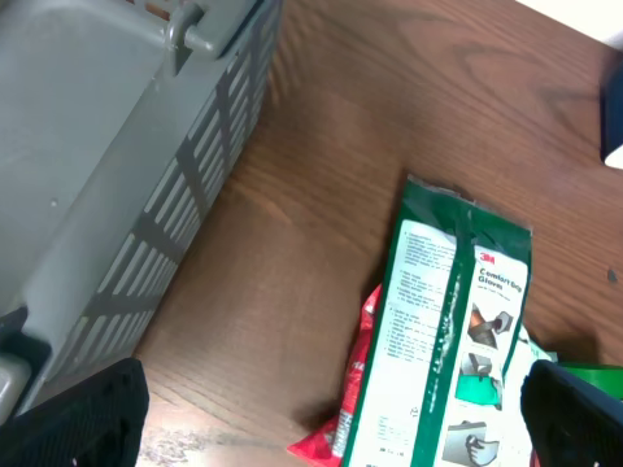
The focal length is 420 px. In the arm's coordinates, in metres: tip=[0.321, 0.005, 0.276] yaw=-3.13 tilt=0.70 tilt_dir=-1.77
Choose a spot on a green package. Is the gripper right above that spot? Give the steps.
Green package: pixel (427, 422)
Spot straight below the gripper: (271, 343)
Offset right in the picture ~ 0.122 m
Offset up in the picture ~ -0.058 m
Picture right, in the arm's axes = (cos(yaw), sin(yaw)) = (cos(-3.13), sin(-3.13)) = (-1.000, -0.012)
Picture up, in the arm's axes = (-sin(yaw), cos(yaw)) = (0.012, -1.000)
Move = offset right * picture right + offset up * picture up = 0.122 * (-1.000, -0.012) + (-0.058) * (0.012, -1.000) = (-0.123, 0.057) m
Target = tip + move = (0.321, 0.005) + (-0.123, 0.057) = (0.198, 0.062) m
Distance to move = sqrt((-0.123)**2 + 0.057**2) = 0.136 m
Lined up (within 0.02 m)? 0.136 >= 0.02, so no
